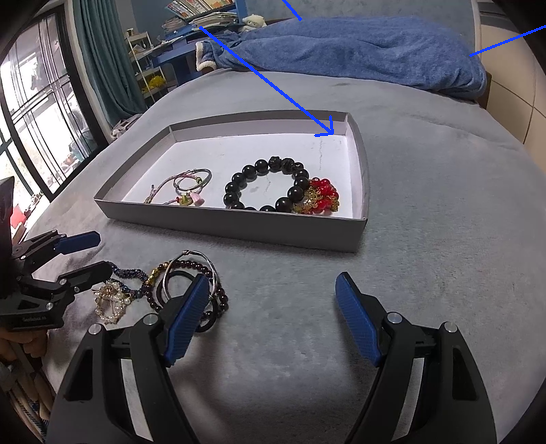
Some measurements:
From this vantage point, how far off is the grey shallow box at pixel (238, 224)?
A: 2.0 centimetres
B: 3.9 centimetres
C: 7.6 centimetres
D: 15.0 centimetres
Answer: D
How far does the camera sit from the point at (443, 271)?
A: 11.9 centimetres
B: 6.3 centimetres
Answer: A
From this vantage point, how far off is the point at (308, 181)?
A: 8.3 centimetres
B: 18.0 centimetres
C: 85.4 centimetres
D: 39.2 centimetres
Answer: B
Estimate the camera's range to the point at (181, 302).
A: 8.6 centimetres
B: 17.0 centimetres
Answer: A
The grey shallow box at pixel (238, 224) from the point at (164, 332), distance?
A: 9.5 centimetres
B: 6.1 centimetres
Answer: A
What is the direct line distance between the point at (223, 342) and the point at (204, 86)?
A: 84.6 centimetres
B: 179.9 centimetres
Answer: A
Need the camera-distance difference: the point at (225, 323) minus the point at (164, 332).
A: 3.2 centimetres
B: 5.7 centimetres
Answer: B
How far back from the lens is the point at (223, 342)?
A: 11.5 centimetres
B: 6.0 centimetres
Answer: A
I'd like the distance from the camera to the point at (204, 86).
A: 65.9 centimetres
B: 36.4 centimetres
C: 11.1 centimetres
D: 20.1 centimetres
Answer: A
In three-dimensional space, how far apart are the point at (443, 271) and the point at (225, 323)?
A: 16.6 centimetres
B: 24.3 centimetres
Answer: A
